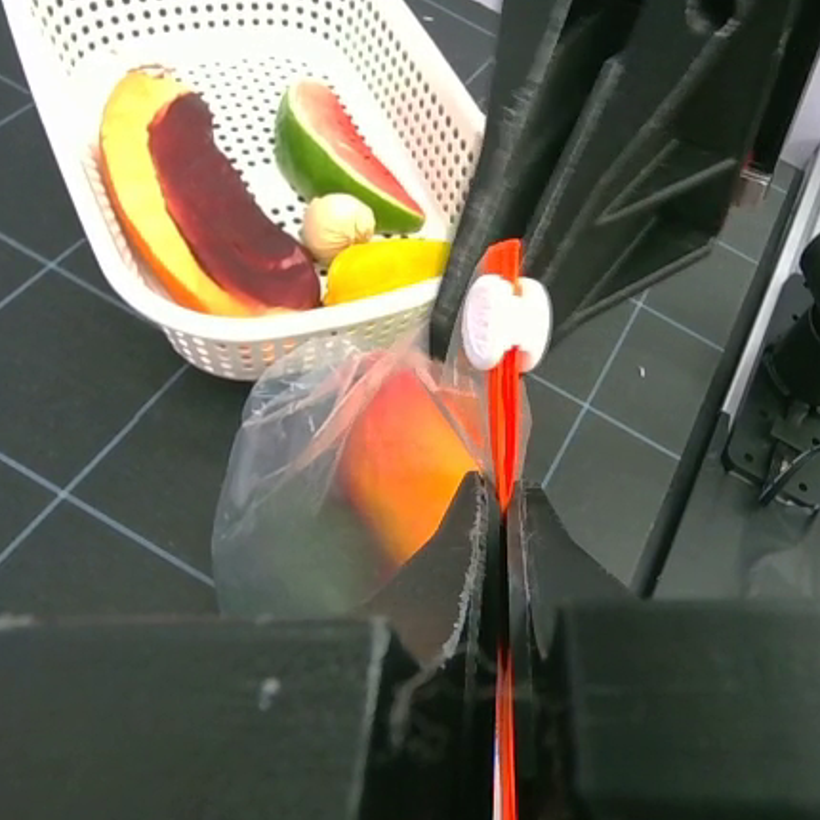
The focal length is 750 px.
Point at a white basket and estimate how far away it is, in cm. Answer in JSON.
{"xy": [245, 16], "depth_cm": 56.8}
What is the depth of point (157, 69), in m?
0.526
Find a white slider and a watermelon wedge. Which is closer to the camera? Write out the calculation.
White slider: at (500, 321), depth ≈ 12.4 cm
Watermelon wedge: at (321, 151), depth ≈ 48.4 cm
Comparison: 12.4 < 48.4
Closer: white slider
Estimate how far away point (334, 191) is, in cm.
49.2
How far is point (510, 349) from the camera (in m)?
0.126
